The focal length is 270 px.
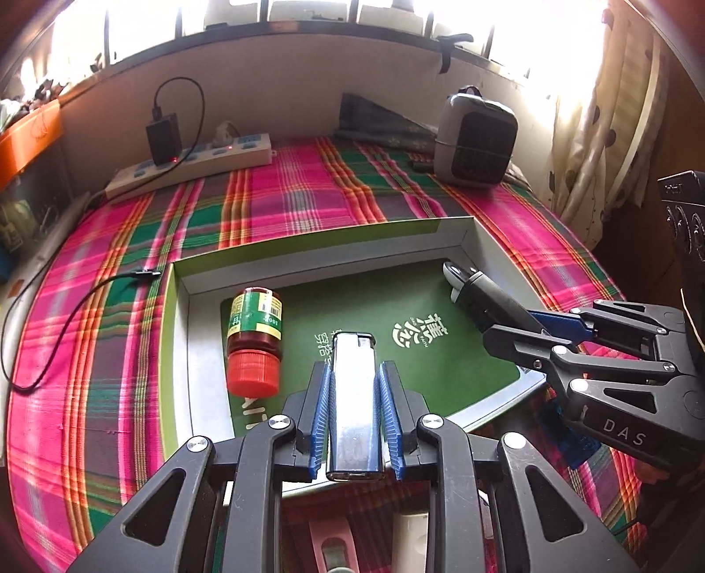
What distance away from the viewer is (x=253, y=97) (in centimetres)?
31.8

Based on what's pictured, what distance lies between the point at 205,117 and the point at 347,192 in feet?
0.943

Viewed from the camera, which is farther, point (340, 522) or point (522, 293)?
point (522, 293)

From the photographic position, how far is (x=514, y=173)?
0.392m

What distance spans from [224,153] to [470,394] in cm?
37.7

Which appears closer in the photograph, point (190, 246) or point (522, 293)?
point (522, 293)

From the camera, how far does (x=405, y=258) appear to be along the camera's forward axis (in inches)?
8.45

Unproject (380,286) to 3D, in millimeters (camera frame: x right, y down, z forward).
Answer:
(21, -10, 198)

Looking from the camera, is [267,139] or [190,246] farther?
[267,139]

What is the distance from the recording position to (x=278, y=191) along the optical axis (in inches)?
10.69

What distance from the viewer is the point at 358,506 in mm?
109

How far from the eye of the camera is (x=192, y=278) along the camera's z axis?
16.5 cm

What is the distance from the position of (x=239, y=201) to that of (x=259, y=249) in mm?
123

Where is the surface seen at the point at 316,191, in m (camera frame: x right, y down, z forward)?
(-0.039, -0.117, 0.275)

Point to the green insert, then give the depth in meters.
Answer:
(418, 352), 0.167 meters

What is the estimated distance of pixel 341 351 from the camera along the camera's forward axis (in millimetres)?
128

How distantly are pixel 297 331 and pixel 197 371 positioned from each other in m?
0.069

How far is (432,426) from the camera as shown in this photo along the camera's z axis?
0.244 feet

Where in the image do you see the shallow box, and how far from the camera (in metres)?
(308, 269), 0.193 metres

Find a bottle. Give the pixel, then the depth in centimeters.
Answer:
(254,339), 12.8 centimeters
